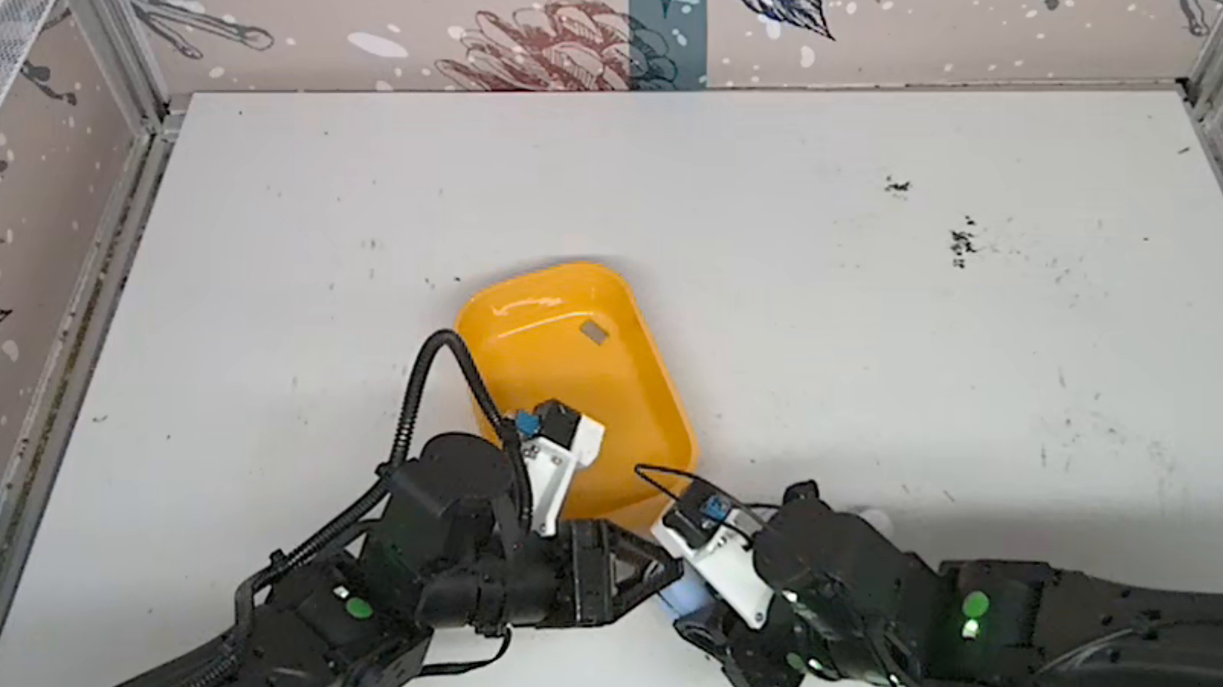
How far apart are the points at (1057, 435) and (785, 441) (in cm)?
23.8
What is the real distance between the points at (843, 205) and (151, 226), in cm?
70.9
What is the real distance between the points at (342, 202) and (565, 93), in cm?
28.1
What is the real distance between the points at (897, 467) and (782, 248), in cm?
24.9
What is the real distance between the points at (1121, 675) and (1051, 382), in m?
0.499
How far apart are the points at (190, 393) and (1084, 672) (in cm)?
77.7
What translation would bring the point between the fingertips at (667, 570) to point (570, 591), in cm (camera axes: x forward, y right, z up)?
-8.4, -6.5, 1.5
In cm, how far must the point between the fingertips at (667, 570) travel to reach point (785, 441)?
22.4
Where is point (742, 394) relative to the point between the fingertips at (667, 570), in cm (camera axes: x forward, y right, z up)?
21.7, 7.7, 8.5
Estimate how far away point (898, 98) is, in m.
1.241
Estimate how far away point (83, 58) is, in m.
1.173
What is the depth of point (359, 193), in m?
1.162
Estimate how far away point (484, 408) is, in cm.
76.9
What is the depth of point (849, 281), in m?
1.085
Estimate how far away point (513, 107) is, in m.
1.261
